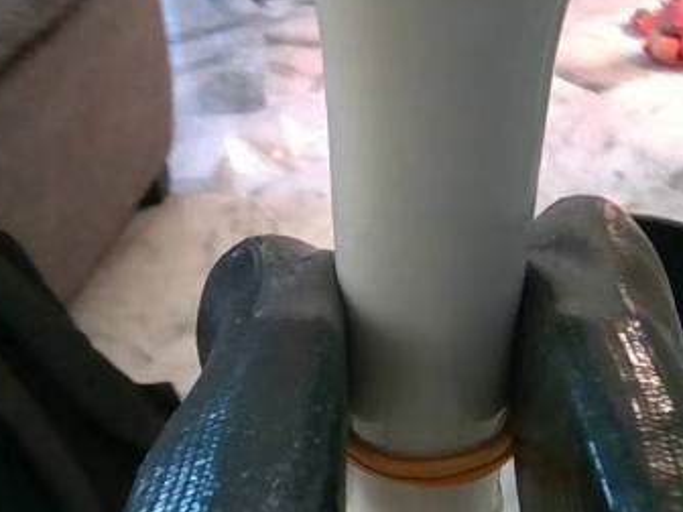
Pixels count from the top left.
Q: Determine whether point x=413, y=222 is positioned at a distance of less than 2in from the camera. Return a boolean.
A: False
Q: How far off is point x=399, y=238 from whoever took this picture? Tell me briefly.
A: 3.1in, roughly.
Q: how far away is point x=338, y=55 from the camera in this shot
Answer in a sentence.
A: Point x=338, y=55 sits about 2.8in away.
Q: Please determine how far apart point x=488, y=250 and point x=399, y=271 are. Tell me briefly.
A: Roughly 0.3in.
